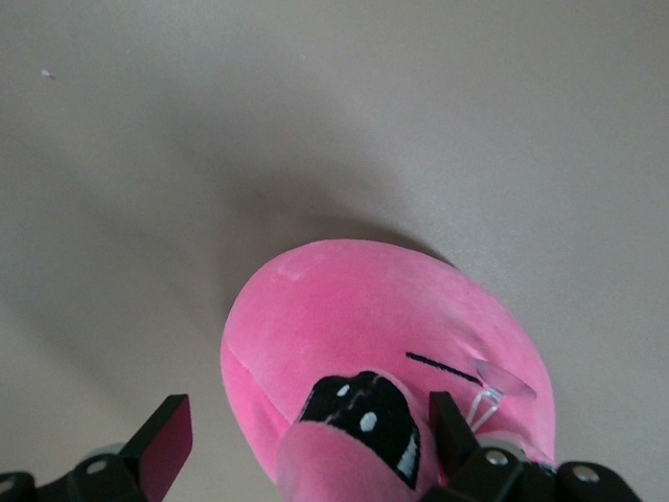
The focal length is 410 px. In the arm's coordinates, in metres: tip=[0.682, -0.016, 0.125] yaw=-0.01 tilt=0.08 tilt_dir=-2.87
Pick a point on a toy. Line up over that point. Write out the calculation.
Toy: at (355, 314)
Going straight down, the gripper lands at: (310, 399)
Error right in the picture ~ 0.018 m
Error up in the picture ~ 0.020 m
Picture right, in the arm's axes = (cos(yaw), sin(yaw)) = (cos(-0.01), sin(-0.01)) = (1.000, -0.010)
Picture up, in the arm's axes = (-sin(yaw), cos(yaw)) = (0.010, 1.000)
Move = error right * picture right + error up * picture up = 0.018 * (1.000, -0.010) + 0.020 * (0.010, 1.000) = (0.018, 0.020) m
New position = tip + move = (0.682, -0.016) + (0.018, 0.020) = (0.700, 0.004) m
Length of the move = sqrt(0.018**2 + 0.020**2) = 0.027 m
Lined up before the move (within 0.02 m)? 0.027 >= 0.02, so no
